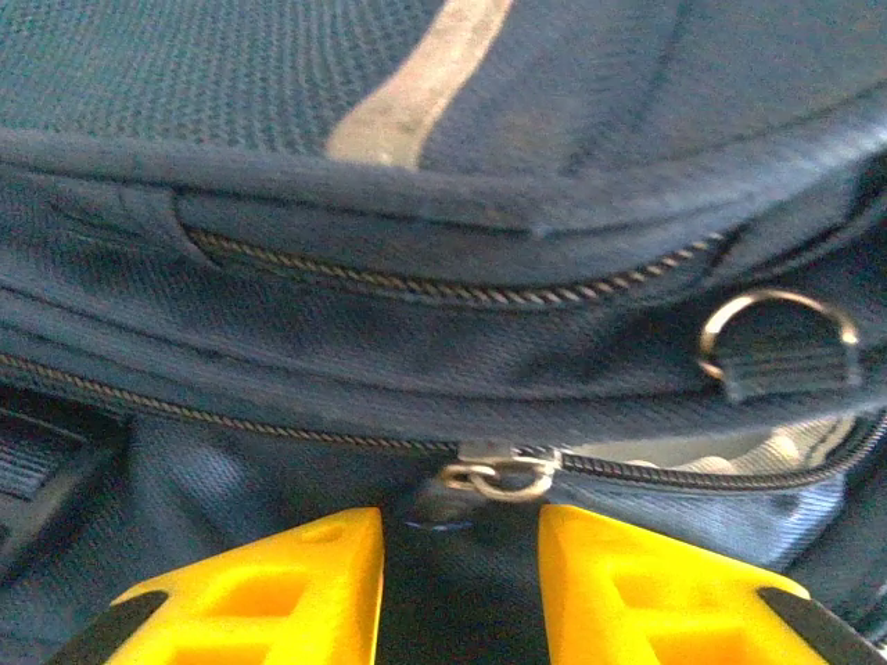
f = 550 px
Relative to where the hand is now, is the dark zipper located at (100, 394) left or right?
left

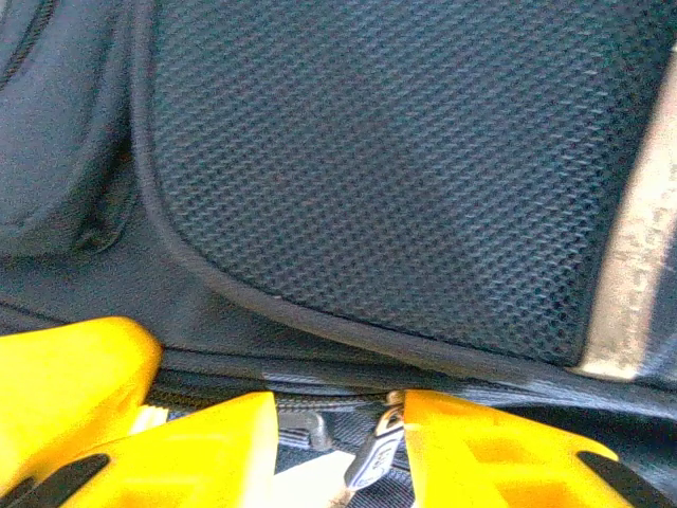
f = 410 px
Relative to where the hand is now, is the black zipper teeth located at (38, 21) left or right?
left

